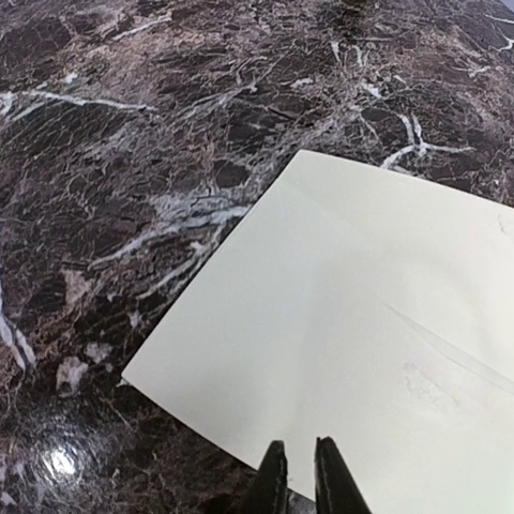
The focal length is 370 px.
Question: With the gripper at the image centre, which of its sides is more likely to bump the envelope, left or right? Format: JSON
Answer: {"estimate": "right"}

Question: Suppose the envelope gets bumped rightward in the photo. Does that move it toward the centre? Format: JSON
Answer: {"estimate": "no"}

